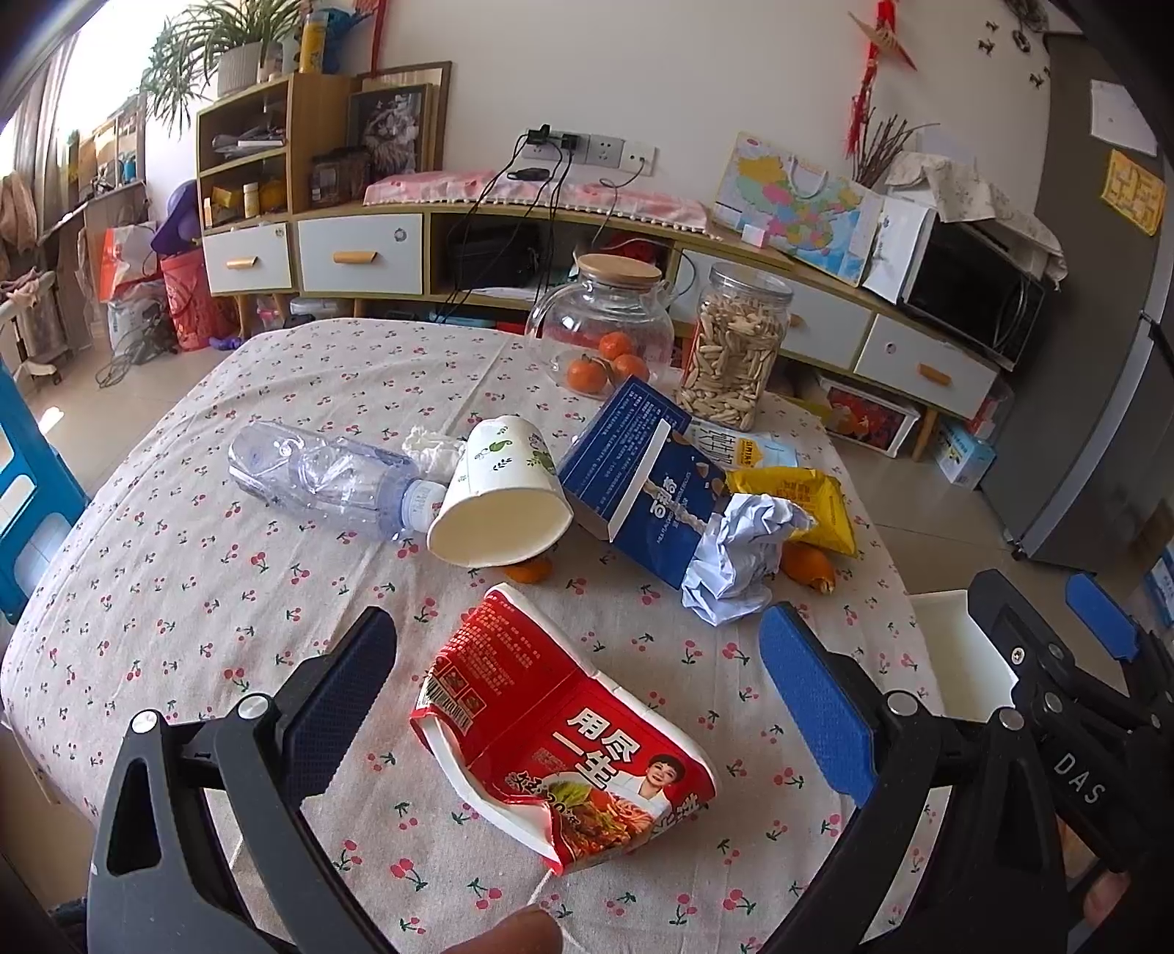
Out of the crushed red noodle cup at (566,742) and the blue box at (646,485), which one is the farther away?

blue box

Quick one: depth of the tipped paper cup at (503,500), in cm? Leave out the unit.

22.9

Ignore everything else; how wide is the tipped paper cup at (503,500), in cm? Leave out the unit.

7.0

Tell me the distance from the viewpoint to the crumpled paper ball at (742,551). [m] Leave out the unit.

0.245

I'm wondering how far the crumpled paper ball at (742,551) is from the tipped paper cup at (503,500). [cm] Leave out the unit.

13.6

